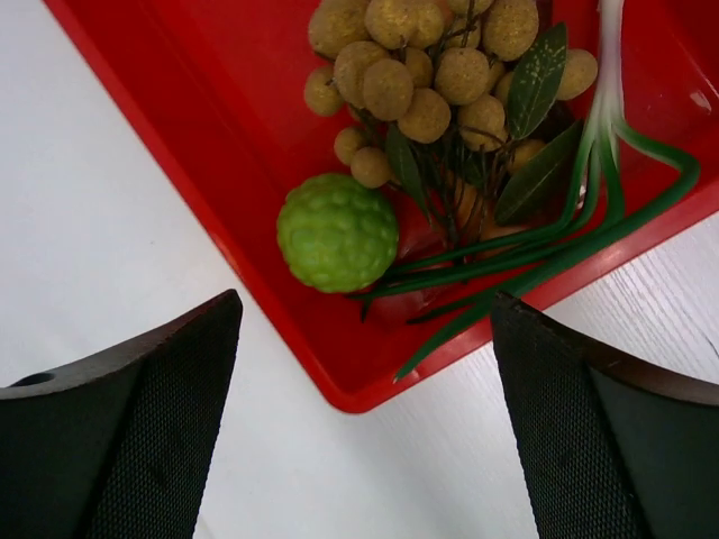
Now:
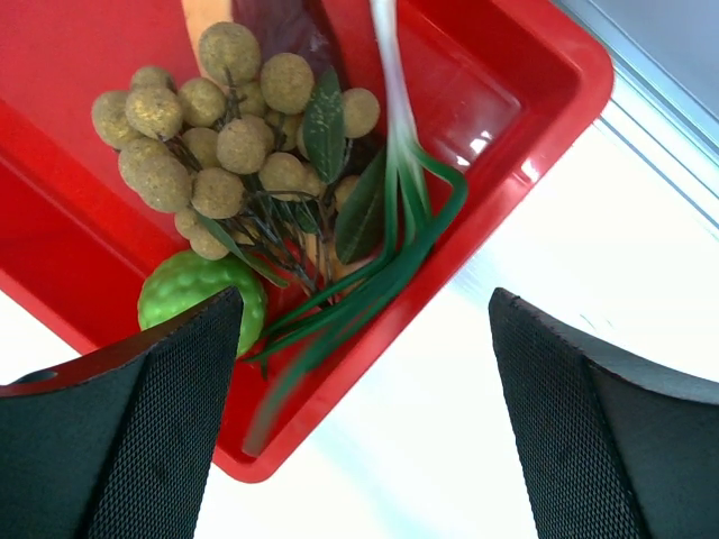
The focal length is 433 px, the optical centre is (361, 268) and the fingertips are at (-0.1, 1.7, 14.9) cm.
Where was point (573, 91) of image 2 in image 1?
out of view
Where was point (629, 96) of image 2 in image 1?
out of view
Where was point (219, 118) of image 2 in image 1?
[433, 45]
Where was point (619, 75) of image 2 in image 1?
out of view
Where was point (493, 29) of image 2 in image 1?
out of view
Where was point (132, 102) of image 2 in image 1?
[380, 1]
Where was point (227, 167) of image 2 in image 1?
[445, 92]
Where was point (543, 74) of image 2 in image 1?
out of view
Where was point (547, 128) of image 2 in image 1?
out of view
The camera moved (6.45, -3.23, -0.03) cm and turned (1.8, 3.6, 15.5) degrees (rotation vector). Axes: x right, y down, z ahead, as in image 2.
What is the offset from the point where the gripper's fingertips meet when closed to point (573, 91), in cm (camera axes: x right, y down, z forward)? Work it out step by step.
Same point in image 1: out of view, so can't triangulate
Depth ≈ 18.4 cm
Right of the camera ≈ 9.2 cm
Down from the camera ≈ -7.7 cm
Offset = (right, down, depth) − fingertips = (9.2, -7.7, 18.4) − (-0.1, 1.7, 14.9) = (9.3, -9.4, 3.5) cm
Between the fingers? no
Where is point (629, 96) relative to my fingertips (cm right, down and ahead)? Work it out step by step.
Same point in image 1: out of view, so can't triangulate
Depth ≈ 25.7 cm
Right of the camera ≈ 16.3 cm
Down from the camera ≈ -10.5 cm
Offset = (right, down, depth) − fingertips = (16.3, -10.5, 25.7) − (-0.1, 1.7, 14.9) = (16.4, -12.2, 10.8) cm
Between the fingers? no
